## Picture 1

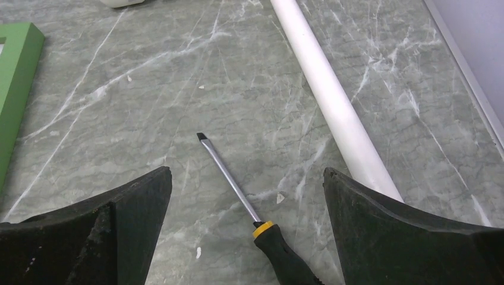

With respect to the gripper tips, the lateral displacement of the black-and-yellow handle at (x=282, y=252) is 2.3 centimetres to the right.
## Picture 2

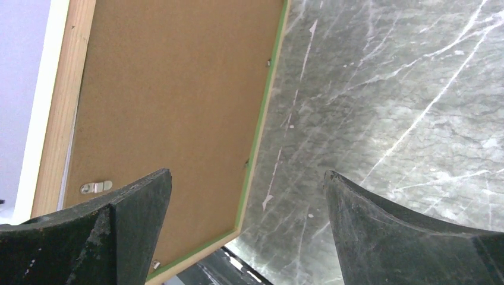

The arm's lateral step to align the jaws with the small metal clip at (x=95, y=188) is 12.3 centimetres to the left.
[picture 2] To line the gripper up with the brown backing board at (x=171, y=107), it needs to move 8.2 centimetres to the left.
